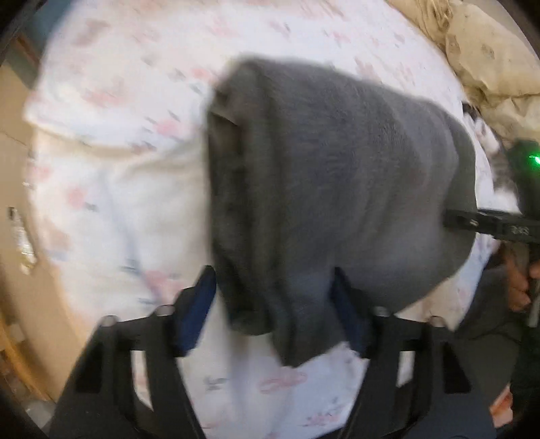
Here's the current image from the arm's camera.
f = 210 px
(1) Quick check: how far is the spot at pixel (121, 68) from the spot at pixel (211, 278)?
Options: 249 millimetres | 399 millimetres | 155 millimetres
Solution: 249 millimetres
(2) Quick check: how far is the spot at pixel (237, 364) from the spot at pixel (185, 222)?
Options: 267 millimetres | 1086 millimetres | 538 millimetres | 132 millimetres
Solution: 132 millimetres
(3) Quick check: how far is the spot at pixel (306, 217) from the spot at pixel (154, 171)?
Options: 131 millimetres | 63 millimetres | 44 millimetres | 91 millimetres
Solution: 131 millimetres
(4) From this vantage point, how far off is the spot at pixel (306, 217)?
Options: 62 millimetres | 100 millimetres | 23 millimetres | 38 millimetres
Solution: 100 millimetres
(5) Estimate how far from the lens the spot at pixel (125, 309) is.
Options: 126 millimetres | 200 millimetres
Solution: 126 millimetres
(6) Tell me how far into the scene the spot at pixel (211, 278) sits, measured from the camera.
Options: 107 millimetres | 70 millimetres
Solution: 107 millimetres
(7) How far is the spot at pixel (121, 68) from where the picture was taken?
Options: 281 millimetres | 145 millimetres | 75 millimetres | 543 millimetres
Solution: 145 millimetres
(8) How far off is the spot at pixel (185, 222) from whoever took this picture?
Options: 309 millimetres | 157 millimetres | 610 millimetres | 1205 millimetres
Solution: 157 millimetres
